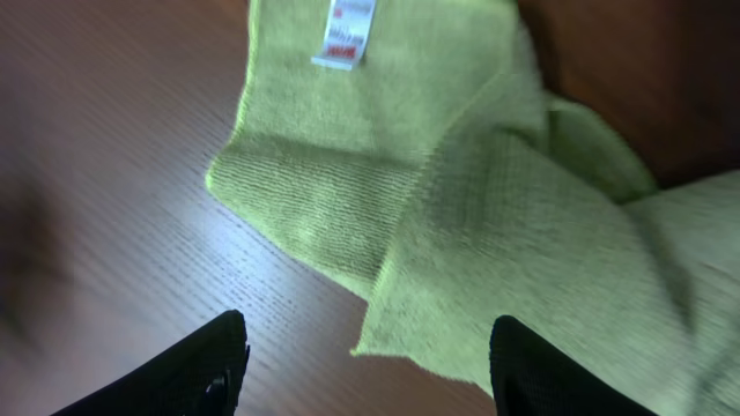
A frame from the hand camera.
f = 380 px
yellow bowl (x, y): No yellow bowl in this image
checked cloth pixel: Checked cloth not found
